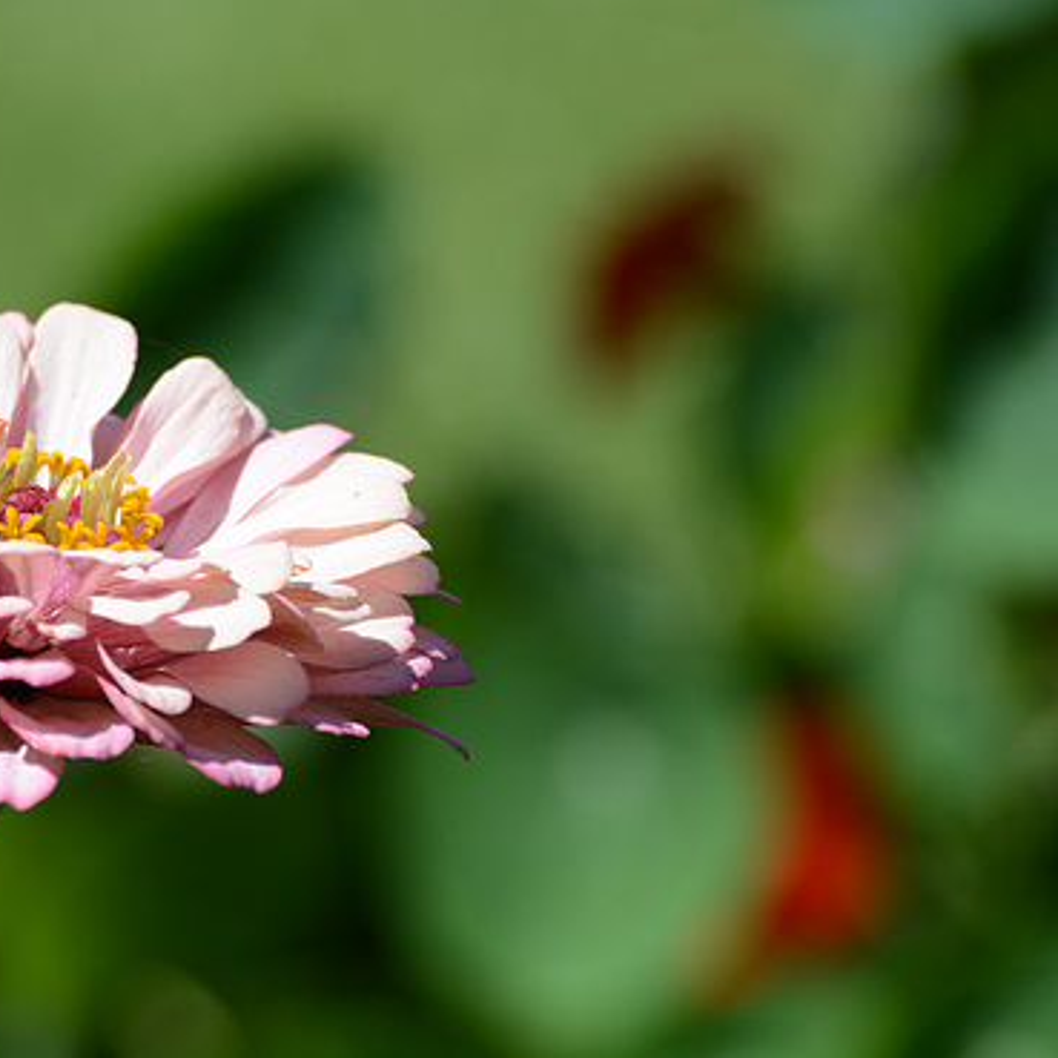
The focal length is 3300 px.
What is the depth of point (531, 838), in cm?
67.8
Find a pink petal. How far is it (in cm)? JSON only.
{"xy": [325, 503], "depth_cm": 28.3}
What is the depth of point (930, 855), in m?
0.702
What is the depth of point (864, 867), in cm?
66.7
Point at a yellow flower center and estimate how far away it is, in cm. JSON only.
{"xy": [50, 500], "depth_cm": 31.0}
